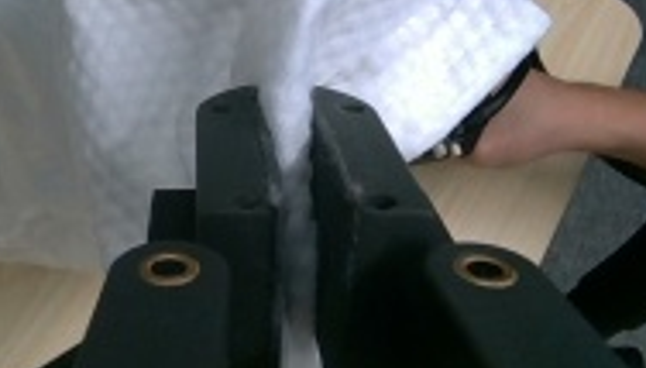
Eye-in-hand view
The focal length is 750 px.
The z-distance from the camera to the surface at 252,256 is 0.081m.
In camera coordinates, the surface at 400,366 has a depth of 0.084m.
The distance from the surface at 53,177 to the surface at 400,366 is 0.162m.
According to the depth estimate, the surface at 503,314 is 0.068m from the camera.
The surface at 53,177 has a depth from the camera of 0.218m.
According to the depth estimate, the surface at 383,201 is 0.083m from the camera.
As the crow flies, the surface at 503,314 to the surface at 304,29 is 0.055m.
